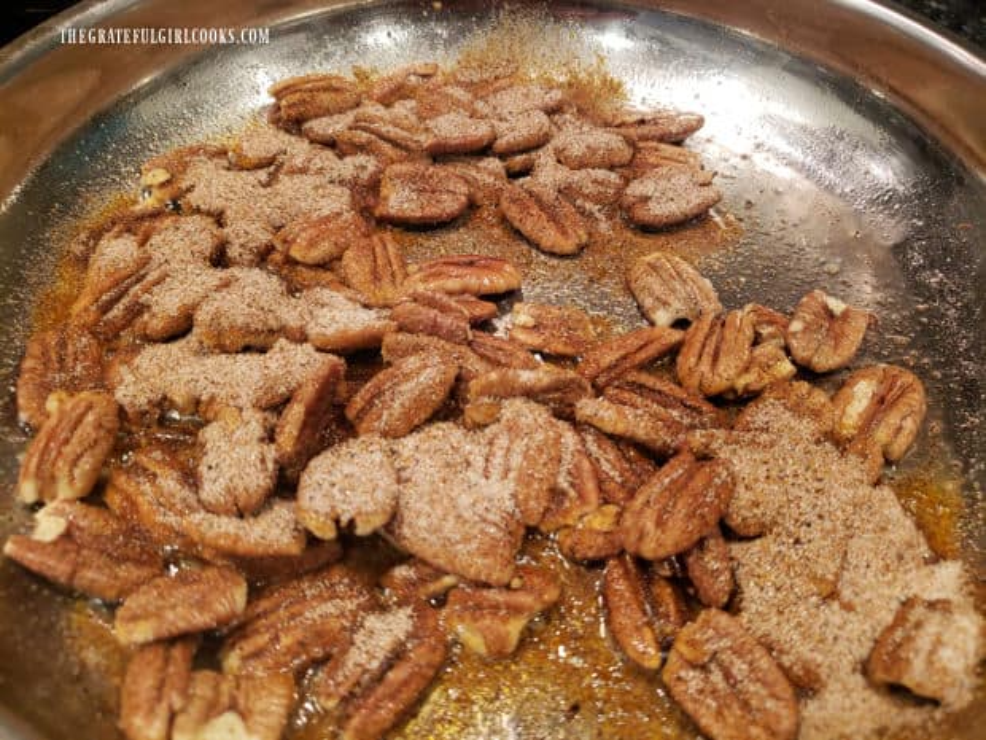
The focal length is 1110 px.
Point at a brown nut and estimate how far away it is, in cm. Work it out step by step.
Location: (296, 623)
Opposite edges: (223, 666), (366, 584)
Apparent span = √((366 - 223)² + (666 - 584)²) = 165 px
Physical span ≈ 2.9 cm
Distance = focal length × physical span / apparent span = 1110 × 2.9 / 165 = 19.5 cm
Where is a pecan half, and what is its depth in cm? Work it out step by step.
Location: (191, 521)
Opposite edges: (108, 484), (302, 549)
Apparent span = √((302 - 108)² + (549 - 484)²) = 205 px
Physical span ≈ 3.7 cm
Distance = focal length × physical span / apparent span = 1110 × 3.7 / 205 = 20.0 cm
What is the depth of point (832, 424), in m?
0.23
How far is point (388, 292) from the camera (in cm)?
24.5
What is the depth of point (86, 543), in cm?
19.9
